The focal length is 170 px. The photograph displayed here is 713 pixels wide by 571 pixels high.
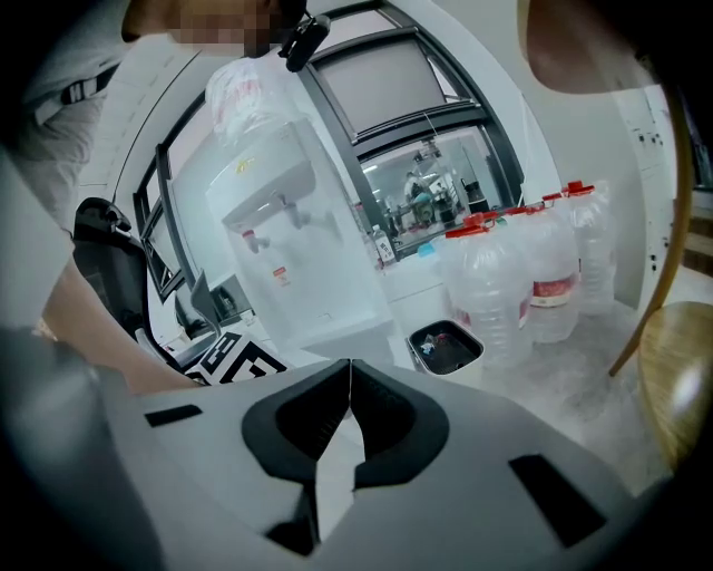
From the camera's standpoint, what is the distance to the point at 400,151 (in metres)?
0.85

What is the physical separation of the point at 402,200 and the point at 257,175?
3.037 feet

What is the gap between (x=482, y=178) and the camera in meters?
0.92

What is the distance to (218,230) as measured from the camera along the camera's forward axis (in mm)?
320

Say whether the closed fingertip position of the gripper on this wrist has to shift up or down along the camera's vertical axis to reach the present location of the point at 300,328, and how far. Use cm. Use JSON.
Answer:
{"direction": "down", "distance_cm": 6.6}

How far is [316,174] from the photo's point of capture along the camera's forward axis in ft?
0.89

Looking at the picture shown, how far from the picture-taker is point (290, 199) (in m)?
0.31

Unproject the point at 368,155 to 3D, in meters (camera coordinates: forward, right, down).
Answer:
(0.816, 0.074, -0.693)

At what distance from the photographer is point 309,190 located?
303 millimetres

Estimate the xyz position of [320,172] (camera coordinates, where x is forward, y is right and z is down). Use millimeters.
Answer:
(268, -62, -191)

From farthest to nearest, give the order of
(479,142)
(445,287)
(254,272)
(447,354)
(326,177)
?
(479,142) → (445,287) → (447,354) → (254,272) → (326,177)

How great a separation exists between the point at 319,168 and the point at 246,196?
161 millimetres

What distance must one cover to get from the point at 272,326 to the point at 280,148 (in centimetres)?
38.3

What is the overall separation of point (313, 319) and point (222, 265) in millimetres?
1308

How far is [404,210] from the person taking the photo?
3.334ft

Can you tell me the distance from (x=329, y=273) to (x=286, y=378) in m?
0.28

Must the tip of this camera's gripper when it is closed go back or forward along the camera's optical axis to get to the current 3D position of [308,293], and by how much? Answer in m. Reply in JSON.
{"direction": "forward", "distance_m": 0.256}

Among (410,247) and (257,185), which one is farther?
(410,247)

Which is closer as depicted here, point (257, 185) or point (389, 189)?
point (257, 185)

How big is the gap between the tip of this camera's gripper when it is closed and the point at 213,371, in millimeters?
141

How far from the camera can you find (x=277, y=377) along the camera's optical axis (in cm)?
7.3

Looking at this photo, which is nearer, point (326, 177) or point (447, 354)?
point (326, 177)

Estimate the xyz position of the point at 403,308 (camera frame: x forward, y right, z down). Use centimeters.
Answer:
(67.3, 20.1, 12.0)

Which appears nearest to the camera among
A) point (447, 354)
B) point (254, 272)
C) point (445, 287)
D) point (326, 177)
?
point (326, 177)

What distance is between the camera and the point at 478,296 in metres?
0.41

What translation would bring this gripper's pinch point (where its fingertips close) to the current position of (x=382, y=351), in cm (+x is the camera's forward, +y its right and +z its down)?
(30.7, 7.9, 13.6)

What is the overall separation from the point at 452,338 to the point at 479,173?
3.868 feet
